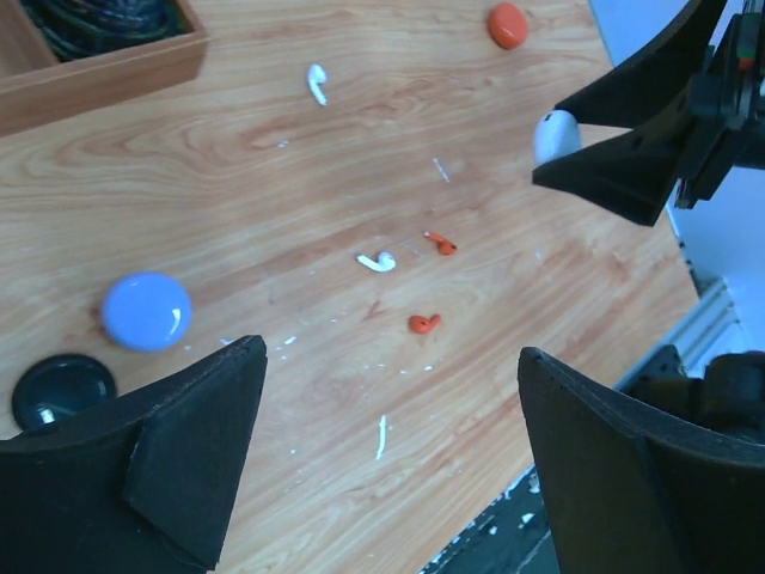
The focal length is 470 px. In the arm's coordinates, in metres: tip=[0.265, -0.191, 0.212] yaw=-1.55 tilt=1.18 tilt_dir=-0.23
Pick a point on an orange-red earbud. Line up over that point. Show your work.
Orange-red earbud: pixel (421, 323)
Spot straight below the gripper: (239, 375)
Gap right in the image ≈ 0.145 m
Gap up in the image ≈ 0.051 m
Image right, in the arm's axes = (cos(yaw), sin(yaw)) = (cos(-1.55), sin(-1.55)) = (0.021, -1.000)
Image up, in the arm's axes = (-sin(yaw), cos(yaw)) = (1.000, 0.021)
Move = gap right × image right + gap up × image up = 0.145 × (0.021, -1.000) + 0.051 × (1.000, 0.021) = (0.054, -0.144) m
New position = tip + move = (0.265, -0.191) + (0.054, -0.144) = (0.319, -0.335) m
Distance to move = √(0.054² + (-0.144)²) = 0.154 m
Lined up already (within 0.02 m)? 0.154 ≥ 0.02, so no
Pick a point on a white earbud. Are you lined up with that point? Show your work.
White earbud: pixel (317, 77)
Spot straight below the gripper: (239, 375)
Gap right in the image ≈ 0.035 m
Gap up in the image ≈ 0.243 m
Image right, in the arm's axes = (cos(yaw), sin(yaw)) = (cos(-1.55), sin(-1.55)) = (0.021, -1.000)
Image up, in the arm's axes = (-sin(yaw), cos(yaw)) = (1.000, 0.021)
Move = gap right × image right + gap up × image up = 0.035 × (0.021, -1.000) + 0.243 × (1.000, 0.021) = (0.244, -0.030) m
New position = tip + move = (0.265, -0.191) + (0.244, -0.030) = (0.509, -0.221) m
Distance to move = √(0.244² + (-0.030)²) = 0.246 m
Lined up (within 0.02 m)? 0.246 ≥ 0.02, so no
